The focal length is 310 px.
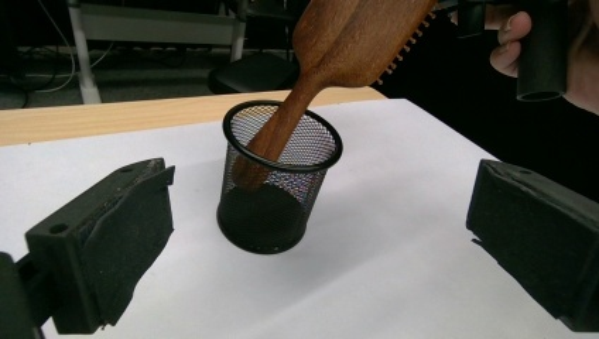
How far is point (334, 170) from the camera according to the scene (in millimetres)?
373

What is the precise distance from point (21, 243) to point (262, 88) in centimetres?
82.3

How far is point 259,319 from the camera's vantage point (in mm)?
216

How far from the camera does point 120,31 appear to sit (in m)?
1.38

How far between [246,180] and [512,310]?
10.61 inches

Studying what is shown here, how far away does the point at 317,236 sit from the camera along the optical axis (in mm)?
288

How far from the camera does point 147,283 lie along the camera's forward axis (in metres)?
0.21

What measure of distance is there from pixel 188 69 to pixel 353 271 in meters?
1.94

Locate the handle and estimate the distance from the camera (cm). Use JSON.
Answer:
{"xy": [279, 134], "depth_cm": 23.7}

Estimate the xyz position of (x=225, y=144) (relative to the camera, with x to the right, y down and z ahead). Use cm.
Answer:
(-8.7, -2.9, 35.9)

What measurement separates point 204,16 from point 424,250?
5.314 feet

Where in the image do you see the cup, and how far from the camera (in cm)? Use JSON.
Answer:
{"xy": [279, 188], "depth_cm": 21.2}

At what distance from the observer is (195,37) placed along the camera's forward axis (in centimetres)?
158.9

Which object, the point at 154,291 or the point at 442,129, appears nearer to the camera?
the point at 154,291

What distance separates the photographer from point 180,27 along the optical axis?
1.51 metres

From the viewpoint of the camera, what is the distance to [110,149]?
309 mm

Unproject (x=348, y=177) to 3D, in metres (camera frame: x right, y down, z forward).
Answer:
(0.059, 0.009, 0.370)

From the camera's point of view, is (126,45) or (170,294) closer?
(170,294)
